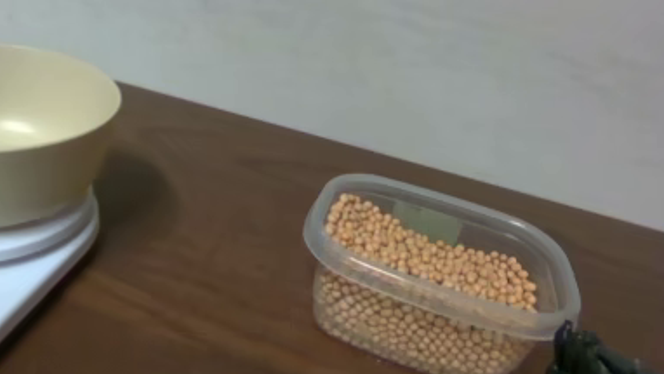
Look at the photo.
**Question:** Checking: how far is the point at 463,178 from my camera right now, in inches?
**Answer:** 24.9in.

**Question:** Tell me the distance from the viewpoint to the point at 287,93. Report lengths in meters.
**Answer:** 0.616m.

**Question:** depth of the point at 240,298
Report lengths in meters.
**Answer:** 0.370m.

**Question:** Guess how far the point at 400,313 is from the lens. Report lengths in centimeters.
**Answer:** 32.6cm.

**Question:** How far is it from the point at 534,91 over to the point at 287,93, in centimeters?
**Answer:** 24.8cm.

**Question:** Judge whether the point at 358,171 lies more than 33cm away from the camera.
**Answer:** Yes.

